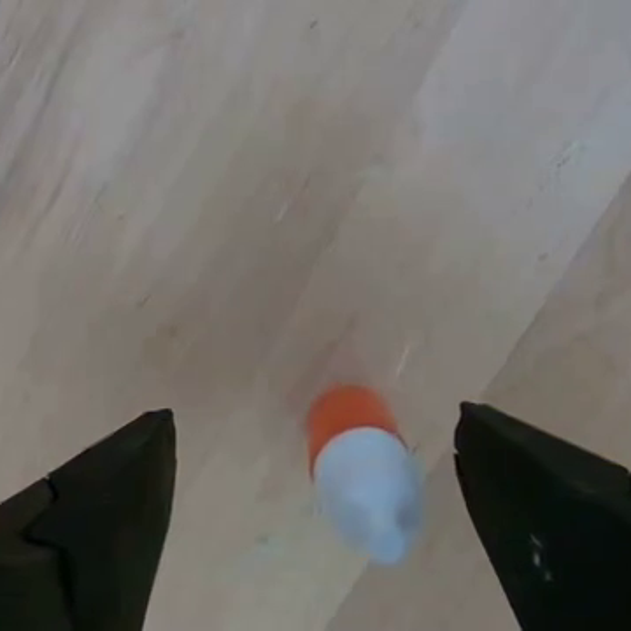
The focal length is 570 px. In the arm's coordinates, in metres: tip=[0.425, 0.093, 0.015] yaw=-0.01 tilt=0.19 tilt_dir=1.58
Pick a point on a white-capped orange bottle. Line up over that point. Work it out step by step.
White-capped orange bottle: at (361, 458)
Going straight down, the gripper lands at: (304, 394)
Error right in the image ≈ 0.008 m
Error up in the image ≈ -0.004 m
Image right, in the arm's axes = (cos(yaw), sin(yaw)) = (cos(-0.01), sin(-0.01)) = (1.000, -0.010)
Image up, in the arm's axes = (-sin(yaw), cos(yaw)) = (0.010, 1.000)
Move = error right × image right + error up × image up = 0.008 × (1.000, -0.010) + (-0.004) × (0.010, 1.000) = (0.008, -0.004) m
New position = tip + move = (0.425, 0.093) + (0.008, -0.004) = (0.433, 0.089) m
Length of the move = √(0.008² + (-0.004)²) = 0.009 m
Lined up to begin with (within 0.02 m)? 0.009 < 0.02, so yes
